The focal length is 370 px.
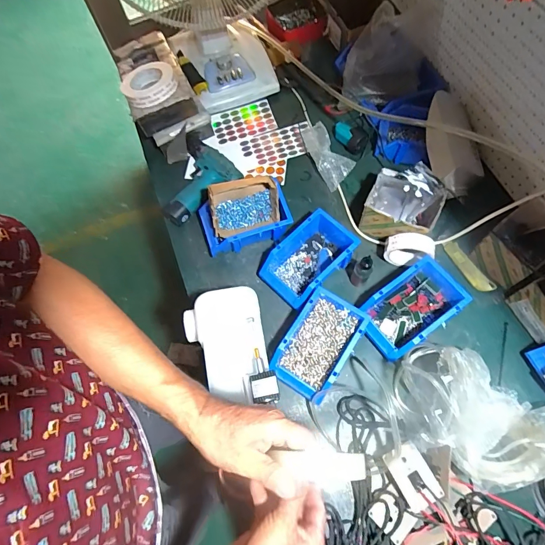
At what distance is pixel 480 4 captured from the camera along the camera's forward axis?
0.72 metres

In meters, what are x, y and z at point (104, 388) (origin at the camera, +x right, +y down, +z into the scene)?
(-0.176, 0.122, 0.385)

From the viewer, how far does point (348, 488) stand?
634 mm

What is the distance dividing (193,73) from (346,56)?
1.305 ft

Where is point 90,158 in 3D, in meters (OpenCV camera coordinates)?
(-0.904, -0.563, 1.822)

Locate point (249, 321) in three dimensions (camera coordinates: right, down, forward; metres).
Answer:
(-0.040, 0.084, 0.633)

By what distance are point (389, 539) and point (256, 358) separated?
345 millimetres

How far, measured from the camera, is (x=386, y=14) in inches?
34.31

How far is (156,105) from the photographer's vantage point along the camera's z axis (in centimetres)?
83.2

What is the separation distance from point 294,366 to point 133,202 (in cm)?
129.1

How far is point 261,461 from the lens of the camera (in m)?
0.38

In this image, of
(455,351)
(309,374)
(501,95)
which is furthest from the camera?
(501,95)

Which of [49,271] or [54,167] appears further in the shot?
[54,167]

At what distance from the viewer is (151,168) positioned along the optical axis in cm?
93.2

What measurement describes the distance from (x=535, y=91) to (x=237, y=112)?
0.65 meters

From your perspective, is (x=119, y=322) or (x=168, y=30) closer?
(x=119, y=322)

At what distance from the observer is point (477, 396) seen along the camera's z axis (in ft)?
2.06

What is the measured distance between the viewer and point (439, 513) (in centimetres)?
56.6

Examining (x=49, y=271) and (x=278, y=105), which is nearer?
(x=49, y=271)

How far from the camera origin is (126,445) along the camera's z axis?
1.213 feet

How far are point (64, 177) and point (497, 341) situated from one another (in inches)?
74.12

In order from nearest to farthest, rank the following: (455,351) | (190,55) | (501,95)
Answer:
(455,351) → (501,95) → (190,55)

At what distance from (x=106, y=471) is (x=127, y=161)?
1698mm
